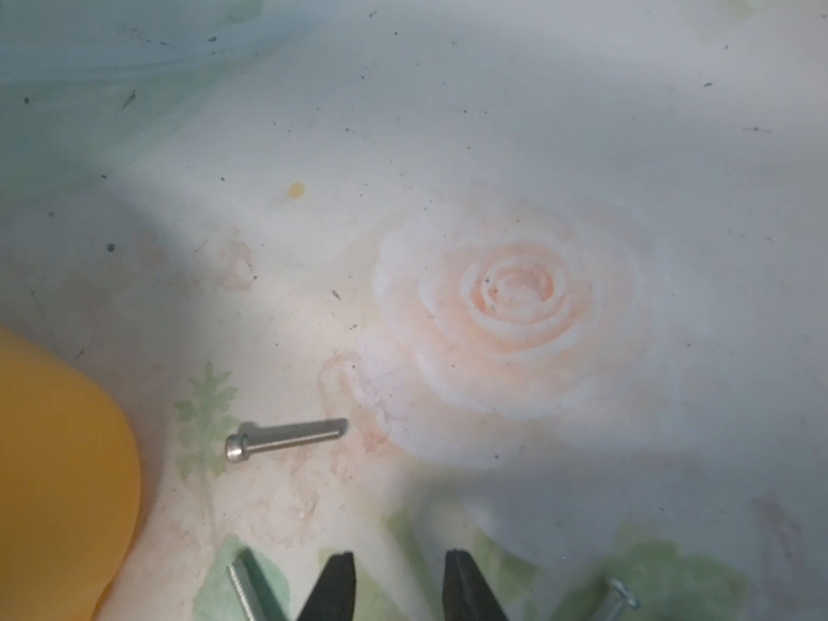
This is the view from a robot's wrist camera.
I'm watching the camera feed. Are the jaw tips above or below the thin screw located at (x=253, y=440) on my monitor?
Below.
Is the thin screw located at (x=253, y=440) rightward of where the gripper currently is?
Nope.
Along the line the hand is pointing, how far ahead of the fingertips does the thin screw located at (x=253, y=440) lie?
About 0.040 metres.
